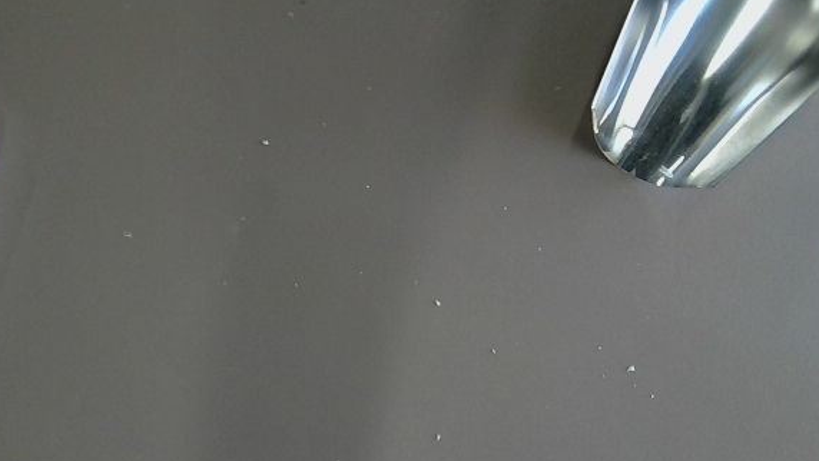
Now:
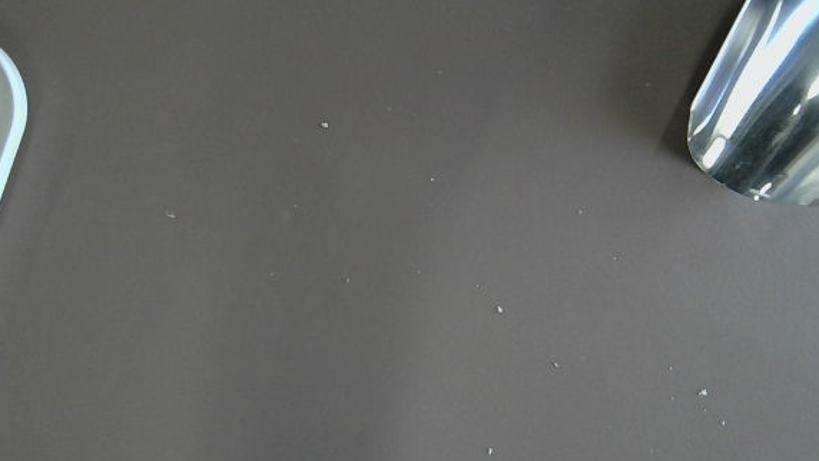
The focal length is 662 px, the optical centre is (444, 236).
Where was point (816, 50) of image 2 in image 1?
[702, 46]
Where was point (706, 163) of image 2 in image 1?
[614, 154]
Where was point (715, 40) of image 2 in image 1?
[615, 43]
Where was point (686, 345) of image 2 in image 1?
[612, 325]
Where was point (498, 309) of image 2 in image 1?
[436, 303]
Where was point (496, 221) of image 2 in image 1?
[428, 221]
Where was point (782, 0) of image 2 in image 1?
[667, 1]
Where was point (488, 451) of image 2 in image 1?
[437, 437]
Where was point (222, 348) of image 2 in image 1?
[183, 357]
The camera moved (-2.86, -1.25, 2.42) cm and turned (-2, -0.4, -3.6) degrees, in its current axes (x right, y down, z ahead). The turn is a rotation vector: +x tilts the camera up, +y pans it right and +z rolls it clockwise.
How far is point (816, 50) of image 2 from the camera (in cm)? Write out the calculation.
Match in image 1: (702, 46)
Lens distortion: small
Corrected for the turn = (702, 46) rotated by (2, 0.4, 3.6) degrees = (722, 37)
Parallax in x = 722 − 816 = -94 px
Pixels from centre = 722 − 444 = 278 px
Depth = (focal length × move right − pixels from centre × move ahead) ÷ parallax = (662 × (-2.86) − 278 × 2.42) ÷ (-94) = (-1893.32 − 672.76) ÷ (-94) = -2566.08 ÷ (-94) = 27.3 cm
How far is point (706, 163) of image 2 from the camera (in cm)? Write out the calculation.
Match in image 1: (614, 154)
Lens distortion: small
Corrected for the turn = (614, 154) rotated by (2, 0.4, 3.6) degrees = (625, 141)
Parallax in x = 625 − 706 = -81 px
Pixels from centre = 625 − 444 = 181 px
Depth = (focal length × move right − pixels from centre × move ahead) ÷ parallax = (662 × (-2.86) − 181 × 2.42) ÷ (-81) = (-1893.32 − 438.02) ÷ (-81) = -2331.34 ÷ (-81) = 28.8 cm
